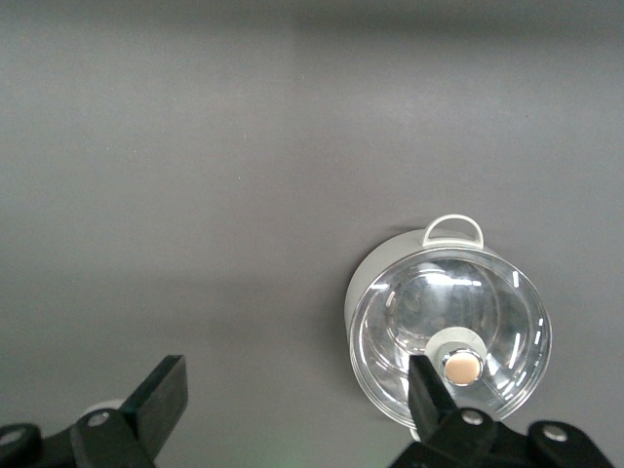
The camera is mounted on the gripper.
Give me the depth of the grey pot at pixel 369,283. Tell me briefly.
45.9 cm from the camera.
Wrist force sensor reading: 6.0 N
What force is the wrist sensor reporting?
The wrist force sensor reports 6.0 N.
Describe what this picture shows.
A white pot with a clear lid sits on a plain grey surface, with two black gripper fingers reaching in from the bottom of the view.
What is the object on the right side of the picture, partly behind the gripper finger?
A white pot with a glass lid
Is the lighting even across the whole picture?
No, the top edge is darker than the rest, and bright reflections show on the shiny lid.
